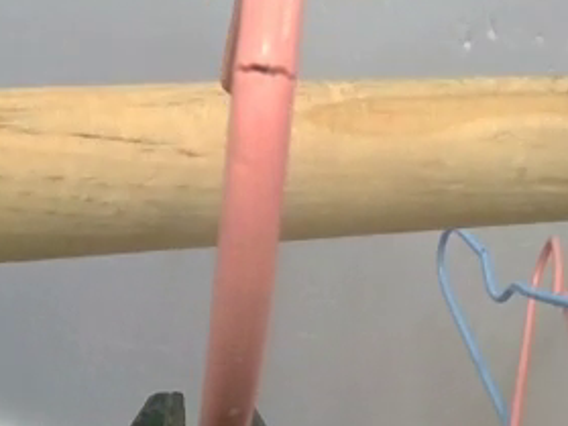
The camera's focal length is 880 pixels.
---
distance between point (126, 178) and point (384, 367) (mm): 536
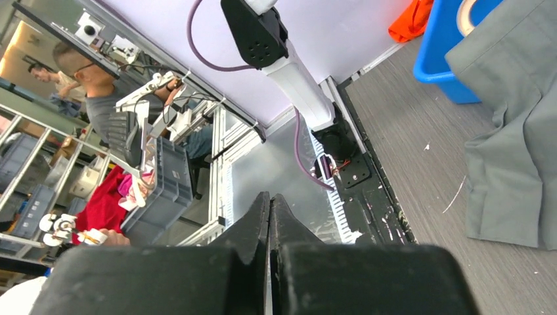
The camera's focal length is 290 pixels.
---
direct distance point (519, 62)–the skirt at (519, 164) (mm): 162
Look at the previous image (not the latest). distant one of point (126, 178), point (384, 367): point (384, 367)
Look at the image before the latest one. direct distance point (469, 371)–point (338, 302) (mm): 105
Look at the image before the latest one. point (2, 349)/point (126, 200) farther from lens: point (2, 349)
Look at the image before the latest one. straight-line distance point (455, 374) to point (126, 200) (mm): 529
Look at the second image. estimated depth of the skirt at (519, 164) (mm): 457
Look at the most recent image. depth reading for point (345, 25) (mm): 795
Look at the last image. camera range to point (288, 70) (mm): 485
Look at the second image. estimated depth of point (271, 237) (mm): 85
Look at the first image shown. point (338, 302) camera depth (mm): 641
